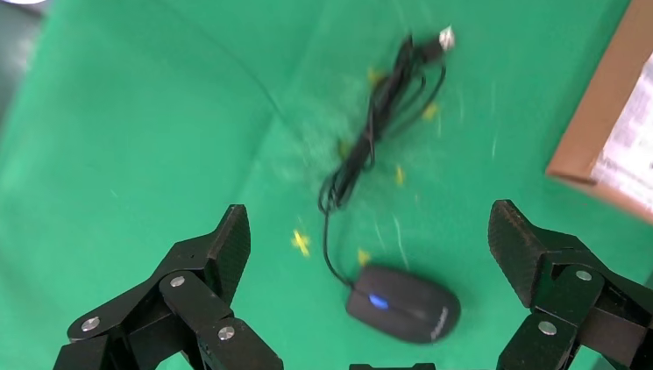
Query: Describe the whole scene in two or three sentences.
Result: A black wired computer mouse lies on a green surface with its cable bundled up beside it. Black gripper fingers reach in from the lower left and lower right. Part of a brown cardboard-like object with a white label shows at the right edge, and there are small yellow marks on the green surface.
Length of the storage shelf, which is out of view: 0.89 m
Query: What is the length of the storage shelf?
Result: 0.89 m
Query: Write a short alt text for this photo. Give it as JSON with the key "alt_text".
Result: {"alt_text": "A robot gripper above a black wired mouse on a green surface"}
Query: Tell me the distance from the camera to the spot at (580,163). (in cm) Roughly is fine. Don't use digits.
Result: Thirty-two centimetres
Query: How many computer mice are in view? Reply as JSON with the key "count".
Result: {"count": 1}
